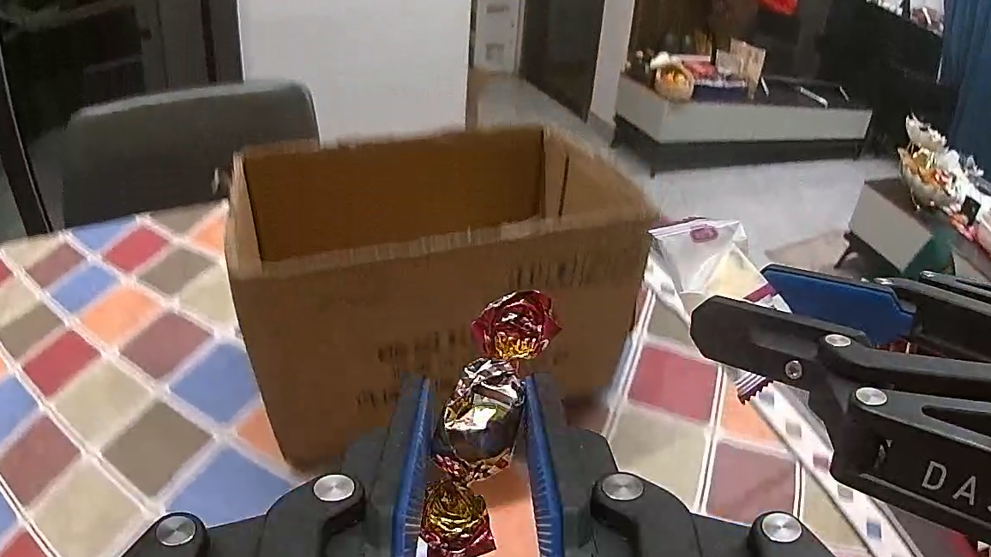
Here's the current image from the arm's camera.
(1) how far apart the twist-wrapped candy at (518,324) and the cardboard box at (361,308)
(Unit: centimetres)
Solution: ~13.5 centimetres.
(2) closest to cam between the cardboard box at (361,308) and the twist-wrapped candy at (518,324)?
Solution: The twist-wrapped candy.
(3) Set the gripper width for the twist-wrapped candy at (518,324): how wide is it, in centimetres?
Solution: ~2.0 centimetres.
